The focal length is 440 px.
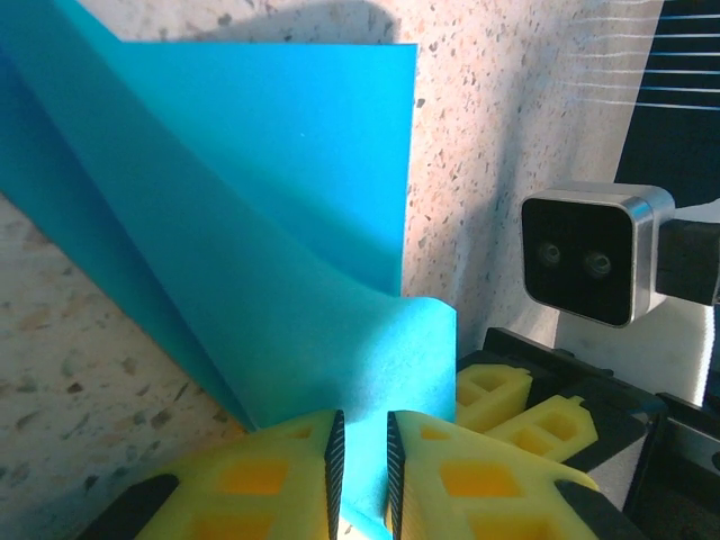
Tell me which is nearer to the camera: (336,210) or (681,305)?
(336,210)

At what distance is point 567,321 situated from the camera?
0.568 ft

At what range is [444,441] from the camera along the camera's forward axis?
0.243 feet

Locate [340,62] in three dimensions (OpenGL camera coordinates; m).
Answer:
(-0.003, 0.035, -0.074)

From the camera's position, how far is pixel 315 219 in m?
0.080

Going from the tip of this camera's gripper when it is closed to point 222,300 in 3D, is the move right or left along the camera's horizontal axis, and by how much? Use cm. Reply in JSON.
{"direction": "left", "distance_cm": 2.2}

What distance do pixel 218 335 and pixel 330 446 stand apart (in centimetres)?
2.8

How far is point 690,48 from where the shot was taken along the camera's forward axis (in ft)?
1.569

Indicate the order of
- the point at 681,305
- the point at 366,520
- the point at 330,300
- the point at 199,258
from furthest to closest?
1. the point at 681,305
2. the point at 366,520
3. the point at 330,300
4. the point at 199,258

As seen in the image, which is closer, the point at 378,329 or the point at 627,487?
the point at 378,329

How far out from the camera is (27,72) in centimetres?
4.3

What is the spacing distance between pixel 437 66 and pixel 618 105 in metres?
0.333

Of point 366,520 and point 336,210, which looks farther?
point 366,520

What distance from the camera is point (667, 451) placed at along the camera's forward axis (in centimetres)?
13.6

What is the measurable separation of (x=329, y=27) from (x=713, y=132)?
1.921 feet

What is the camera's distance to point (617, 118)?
37.5 cm

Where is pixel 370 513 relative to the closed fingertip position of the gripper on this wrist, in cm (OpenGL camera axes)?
(0.1, -2.8, -1.8)

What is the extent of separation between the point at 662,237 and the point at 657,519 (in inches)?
3.41

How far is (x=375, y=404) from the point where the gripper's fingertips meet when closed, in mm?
6

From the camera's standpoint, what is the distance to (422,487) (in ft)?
0.200

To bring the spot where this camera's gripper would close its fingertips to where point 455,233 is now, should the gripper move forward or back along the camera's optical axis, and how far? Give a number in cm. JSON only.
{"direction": "forward", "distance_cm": 5.3}

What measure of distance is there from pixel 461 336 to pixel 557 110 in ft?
0.398

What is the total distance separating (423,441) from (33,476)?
0.056 m

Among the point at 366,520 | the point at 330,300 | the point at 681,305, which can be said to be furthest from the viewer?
the point at 681,305

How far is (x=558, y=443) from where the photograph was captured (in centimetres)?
11.5

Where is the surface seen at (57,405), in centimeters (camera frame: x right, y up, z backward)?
(-3.8, -1.7, -5.5)

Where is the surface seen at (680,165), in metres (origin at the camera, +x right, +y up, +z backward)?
(0.376, 0.122, -0.509)
